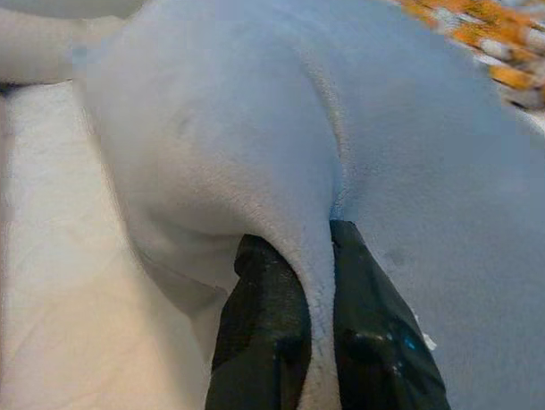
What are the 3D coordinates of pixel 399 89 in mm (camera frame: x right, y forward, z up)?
(43, 121, 38)

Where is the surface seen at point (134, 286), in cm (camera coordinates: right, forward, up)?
(-14.7, 38.6, -8.7)

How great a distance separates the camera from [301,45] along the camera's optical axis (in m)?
0.116

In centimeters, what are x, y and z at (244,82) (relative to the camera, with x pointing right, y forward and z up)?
(-0.8, 9.9, 3.3)

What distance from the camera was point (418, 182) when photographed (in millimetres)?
114

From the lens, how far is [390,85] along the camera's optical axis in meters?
0.121

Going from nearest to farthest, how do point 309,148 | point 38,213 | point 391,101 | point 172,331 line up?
1. point 309,148
2. point 391,101
3. point 172,331
4. point 38,213

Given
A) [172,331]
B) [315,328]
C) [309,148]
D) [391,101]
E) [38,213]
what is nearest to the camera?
[315,328]

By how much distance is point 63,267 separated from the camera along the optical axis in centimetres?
41.7

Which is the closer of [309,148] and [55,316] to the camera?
[309,148]

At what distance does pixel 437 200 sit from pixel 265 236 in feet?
0.219

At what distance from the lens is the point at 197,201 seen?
0.270 ft

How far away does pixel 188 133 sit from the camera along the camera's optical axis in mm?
89

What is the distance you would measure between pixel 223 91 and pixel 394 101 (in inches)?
2.28

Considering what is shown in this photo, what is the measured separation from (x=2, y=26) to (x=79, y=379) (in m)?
0.897

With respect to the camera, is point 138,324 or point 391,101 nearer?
point 391,101

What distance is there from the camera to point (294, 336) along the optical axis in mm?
58

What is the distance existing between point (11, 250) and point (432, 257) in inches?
19.94

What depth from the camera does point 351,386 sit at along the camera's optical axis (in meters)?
0.060

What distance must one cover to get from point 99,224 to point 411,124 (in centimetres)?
44.5

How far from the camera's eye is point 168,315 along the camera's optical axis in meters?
0.354

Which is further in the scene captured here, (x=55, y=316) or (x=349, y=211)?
(x=55, y=316)

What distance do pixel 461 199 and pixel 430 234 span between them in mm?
17
